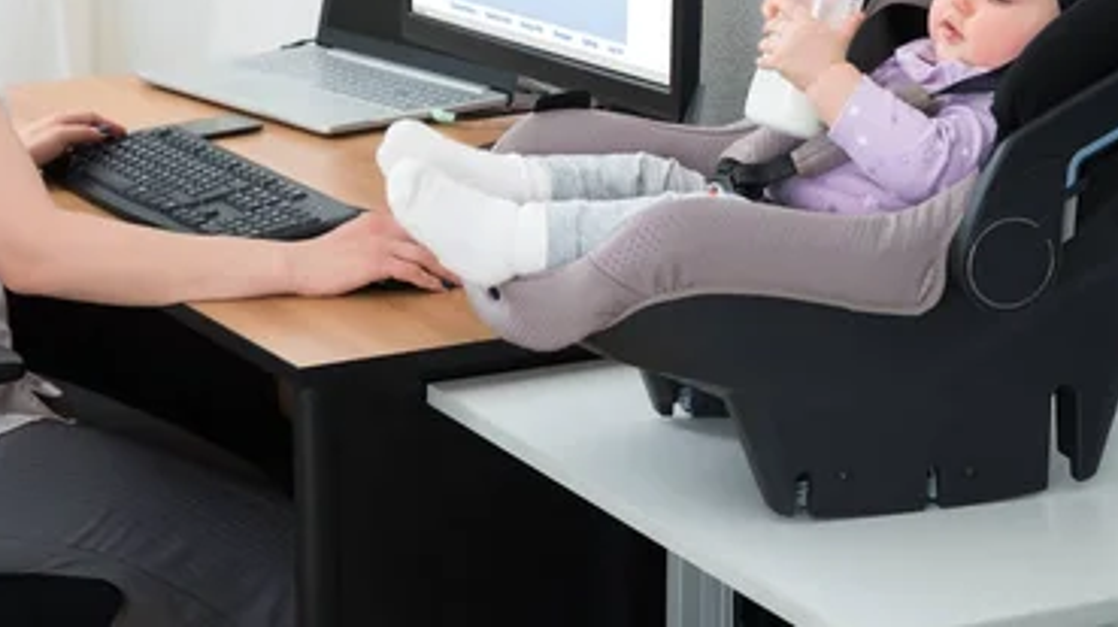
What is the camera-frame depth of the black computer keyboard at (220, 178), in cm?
226.4
